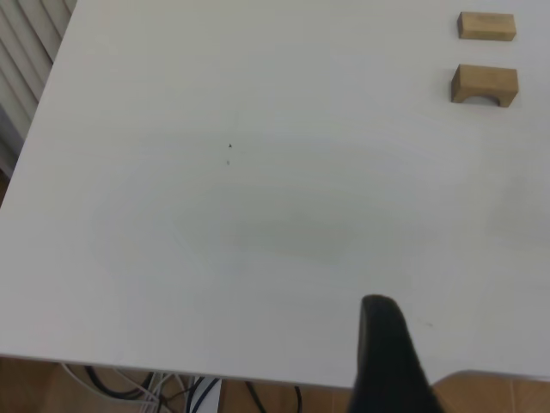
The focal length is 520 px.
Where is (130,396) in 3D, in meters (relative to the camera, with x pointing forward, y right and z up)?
(1.499, -0.425, -0.519)

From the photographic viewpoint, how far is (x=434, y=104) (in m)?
0.58

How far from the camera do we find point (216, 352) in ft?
1.53

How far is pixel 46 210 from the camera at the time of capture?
531 mm

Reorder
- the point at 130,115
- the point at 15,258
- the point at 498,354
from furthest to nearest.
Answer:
the point at 130,115 → the point at 15,258 → the point at 498,354

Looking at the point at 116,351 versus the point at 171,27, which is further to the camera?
the point at 171,27

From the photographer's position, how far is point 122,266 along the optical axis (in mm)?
504

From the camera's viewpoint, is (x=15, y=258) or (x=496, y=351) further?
(x=15, y=258)

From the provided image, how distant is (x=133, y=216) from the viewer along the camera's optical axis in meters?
0.53

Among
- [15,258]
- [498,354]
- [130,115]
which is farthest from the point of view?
[130,115]

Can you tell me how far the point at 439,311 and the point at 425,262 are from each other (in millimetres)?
47

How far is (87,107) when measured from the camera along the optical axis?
0.59m

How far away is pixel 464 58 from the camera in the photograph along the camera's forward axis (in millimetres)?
605

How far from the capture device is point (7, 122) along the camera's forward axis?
26.16 inches

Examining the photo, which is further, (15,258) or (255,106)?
(255,106)

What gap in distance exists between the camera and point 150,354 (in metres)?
0.47

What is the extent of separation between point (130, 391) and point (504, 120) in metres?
1.30

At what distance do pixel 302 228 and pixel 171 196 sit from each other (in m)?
0.14

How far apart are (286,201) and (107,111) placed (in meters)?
0.23

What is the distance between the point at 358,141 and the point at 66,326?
33.9 cm

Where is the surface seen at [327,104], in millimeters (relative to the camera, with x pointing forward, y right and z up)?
(582, 52, 120)

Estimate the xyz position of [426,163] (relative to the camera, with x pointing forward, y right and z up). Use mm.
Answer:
(546, 151, 51)

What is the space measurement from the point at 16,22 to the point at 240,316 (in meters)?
0.47
